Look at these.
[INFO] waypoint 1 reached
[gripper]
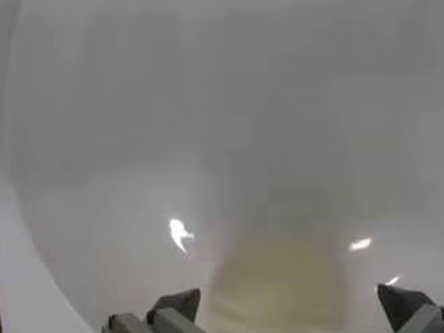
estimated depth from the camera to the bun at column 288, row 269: 25.9 centimetres
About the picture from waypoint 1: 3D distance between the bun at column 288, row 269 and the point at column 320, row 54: 12.5 centimetres
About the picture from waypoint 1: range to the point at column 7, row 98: 23.6 centimetres
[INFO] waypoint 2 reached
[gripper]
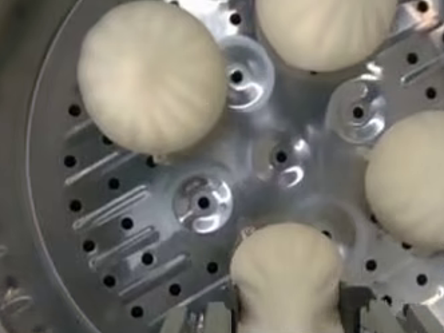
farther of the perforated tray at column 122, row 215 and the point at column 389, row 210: the perforated tray at column 122, row 215
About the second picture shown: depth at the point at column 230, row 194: 25.3 centimetres
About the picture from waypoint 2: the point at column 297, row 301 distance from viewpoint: 20.7 centimetres
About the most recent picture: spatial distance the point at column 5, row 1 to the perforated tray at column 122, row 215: 11.6 centimetres
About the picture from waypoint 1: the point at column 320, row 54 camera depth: 24.1 centimetres
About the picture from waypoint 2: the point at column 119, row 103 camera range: 21.6 centimetres
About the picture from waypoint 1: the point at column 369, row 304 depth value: 25.7 centimetres
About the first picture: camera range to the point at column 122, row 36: 24.2 centimetres
